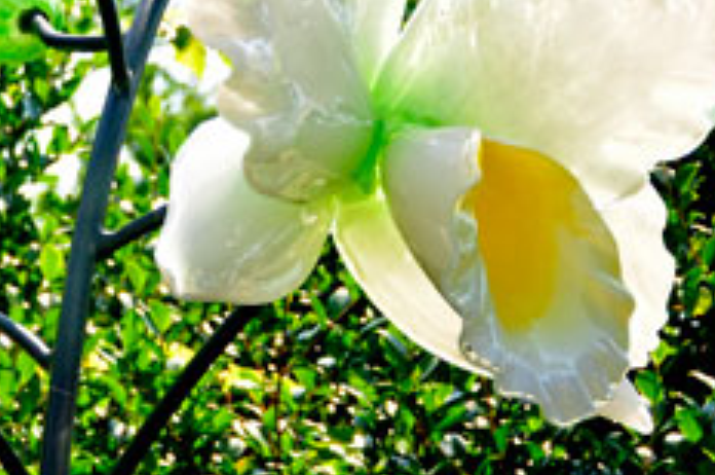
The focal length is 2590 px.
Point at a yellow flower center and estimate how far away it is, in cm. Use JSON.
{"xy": [522, 229], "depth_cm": 263.8}
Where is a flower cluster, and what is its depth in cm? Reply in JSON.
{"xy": [291, 4], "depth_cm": 260.3}
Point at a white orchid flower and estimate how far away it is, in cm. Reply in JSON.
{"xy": [448, 112], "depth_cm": 265.3}
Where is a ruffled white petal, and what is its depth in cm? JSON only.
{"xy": [587, 47], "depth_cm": 262.4}
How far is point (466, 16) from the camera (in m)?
2.662
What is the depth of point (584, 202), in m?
2.586
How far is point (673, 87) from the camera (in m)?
2.630
